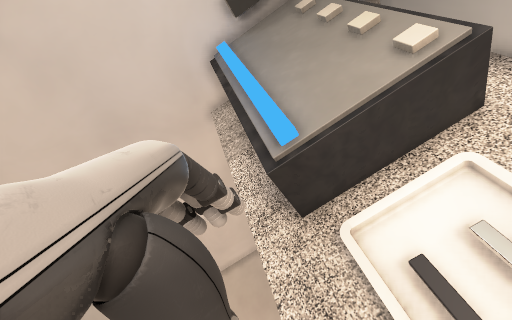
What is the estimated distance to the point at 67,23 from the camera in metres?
0.637

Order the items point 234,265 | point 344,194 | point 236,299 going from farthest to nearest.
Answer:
point 234,265
point 236,299
point 344,194

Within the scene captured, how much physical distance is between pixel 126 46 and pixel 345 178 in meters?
0.664

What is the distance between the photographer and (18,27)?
61.5cm

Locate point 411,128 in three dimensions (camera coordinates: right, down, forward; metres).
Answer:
(0.242, -0.049, 0.400)

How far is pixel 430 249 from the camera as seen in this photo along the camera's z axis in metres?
0.335

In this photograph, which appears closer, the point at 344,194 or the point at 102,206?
the point at 102,206

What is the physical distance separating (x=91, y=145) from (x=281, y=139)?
738mm

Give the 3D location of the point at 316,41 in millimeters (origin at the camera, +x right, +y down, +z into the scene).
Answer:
(120, -236, 513)

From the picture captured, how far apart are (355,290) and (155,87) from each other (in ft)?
2.419

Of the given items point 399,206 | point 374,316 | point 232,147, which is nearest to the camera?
point 374,316

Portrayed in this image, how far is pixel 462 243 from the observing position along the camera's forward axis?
1.057 ft

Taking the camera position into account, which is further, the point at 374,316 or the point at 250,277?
the point at 250,277

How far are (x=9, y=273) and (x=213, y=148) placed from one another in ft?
3.037

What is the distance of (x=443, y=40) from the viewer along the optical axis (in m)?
0.344

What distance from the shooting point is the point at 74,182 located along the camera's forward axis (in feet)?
0.286

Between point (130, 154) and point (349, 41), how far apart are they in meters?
0.450

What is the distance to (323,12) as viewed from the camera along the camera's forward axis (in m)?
0.545

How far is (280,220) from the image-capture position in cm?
47.9

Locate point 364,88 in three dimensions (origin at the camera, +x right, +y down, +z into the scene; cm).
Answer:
(15.3, -10.1, 36.3)

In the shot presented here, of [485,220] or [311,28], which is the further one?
[311,28]

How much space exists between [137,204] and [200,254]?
0.108 ft

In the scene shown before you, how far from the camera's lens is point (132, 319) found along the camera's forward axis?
91 mm
